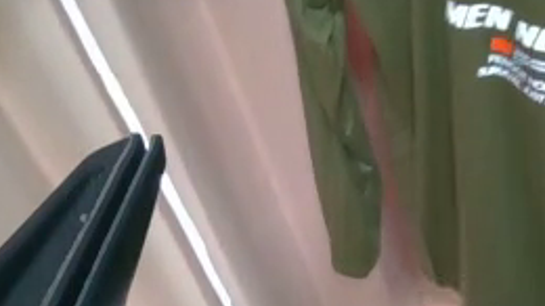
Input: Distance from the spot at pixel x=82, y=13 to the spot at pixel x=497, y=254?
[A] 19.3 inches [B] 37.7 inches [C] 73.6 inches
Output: [A] 19.3 inches
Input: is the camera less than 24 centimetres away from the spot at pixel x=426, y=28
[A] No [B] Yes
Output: [A] No
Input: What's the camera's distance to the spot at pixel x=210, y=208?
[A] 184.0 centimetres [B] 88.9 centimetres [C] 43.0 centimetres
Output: [B] 88.9 centimetres
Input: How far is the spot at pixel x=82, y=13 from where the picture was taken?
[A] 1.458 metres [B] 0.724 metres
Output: [B] 0.724 metres
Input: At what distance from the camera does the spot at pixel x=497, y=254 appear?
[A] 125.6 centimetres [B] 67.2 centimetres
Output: [B] 67.2 centimetres
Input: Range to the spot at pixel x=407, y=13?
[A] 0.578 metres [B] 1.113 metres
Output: [A] 0.578 metres
